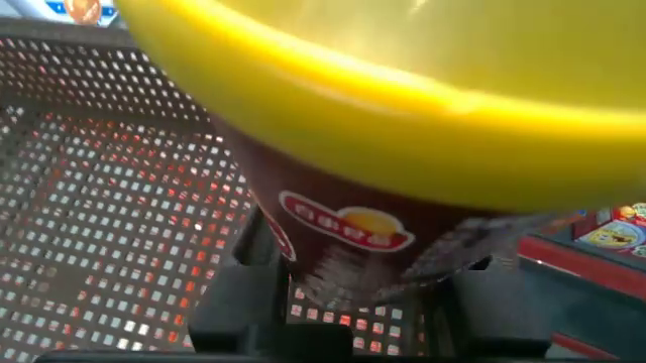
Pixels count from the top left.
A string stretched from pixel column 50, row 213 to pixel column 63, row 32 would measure 15.1cm.
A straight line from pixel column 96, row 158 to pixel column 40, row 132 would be 7.2cm long.
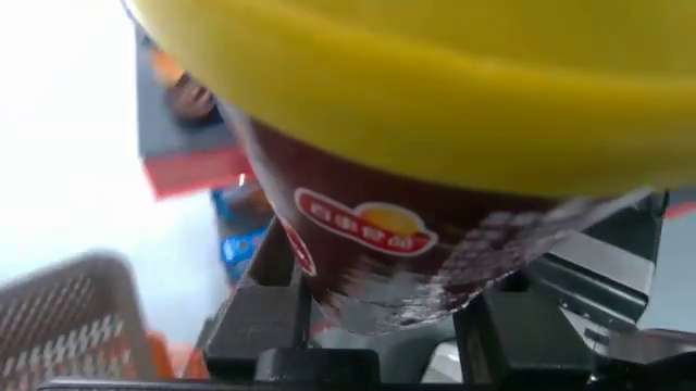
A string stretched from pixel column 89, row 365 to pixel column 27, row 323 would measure 7.3cm.
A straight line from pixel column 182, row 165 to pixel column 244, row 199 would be 39.0cm long.
